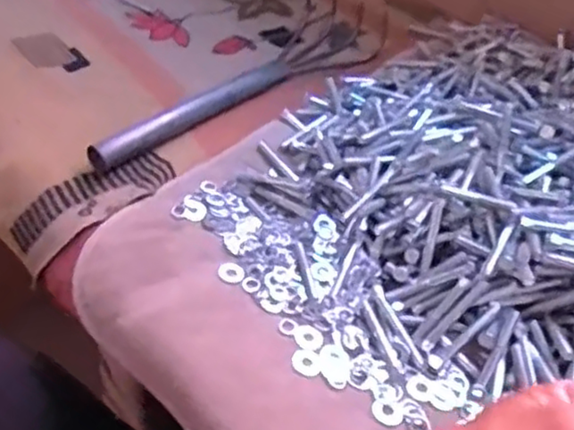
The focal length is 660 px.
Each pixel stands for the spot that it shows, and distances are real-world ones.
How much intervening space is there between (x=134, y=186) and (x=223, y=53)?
0.695 ft

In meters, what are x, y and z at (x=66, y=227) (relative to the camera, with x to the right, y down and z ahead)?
(-0.156, 0.009, 0.460)

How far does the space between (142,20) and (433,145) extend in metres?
0.328

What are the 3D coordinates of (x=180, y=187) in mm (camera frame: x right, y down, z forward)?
(-78, -20, 482)

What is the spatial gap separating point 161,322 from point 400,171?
194mm

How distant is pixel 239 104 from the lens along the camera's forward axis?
569mm

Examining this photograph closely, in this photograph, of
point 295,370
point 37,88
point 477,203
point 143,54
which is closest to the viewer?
point 295,370

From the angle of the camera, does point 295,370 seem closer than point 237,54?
Yes

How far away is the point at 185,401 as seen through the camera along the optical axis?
1.265 feet

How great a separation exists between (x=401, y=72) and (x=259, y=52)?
14.0cm

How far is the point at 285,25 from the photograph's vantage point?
67.1cm

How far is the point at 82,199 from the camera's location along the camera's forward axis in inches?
18.53

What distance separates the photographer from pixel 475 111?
0.500m

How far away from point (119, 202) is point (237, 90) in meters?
0.158

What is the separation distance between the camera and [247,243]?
46.1 centimetres

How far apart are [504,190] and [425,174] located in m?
0.052

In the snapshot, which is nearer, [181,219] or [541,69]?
[181,219]

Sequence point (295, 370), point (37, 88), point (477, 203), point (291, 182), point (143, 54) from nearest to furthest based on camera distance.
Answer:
1. point (295, 370)
2. point (477, 203)
3. point (291, 182)
4. point (37, 88)
5. point (143, 54)

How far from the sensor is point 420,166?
1.545 feet

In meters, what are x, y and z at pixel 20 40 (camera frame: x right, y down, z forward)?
(-0.248, -0.162, 0.605)

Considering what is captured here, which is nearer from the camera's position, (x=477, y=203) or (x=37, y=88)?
(x=477, y=203)

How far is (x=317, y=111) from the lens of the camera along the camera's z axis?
21.90 inches

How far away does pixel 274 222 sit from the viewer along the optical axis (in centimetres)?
47.2
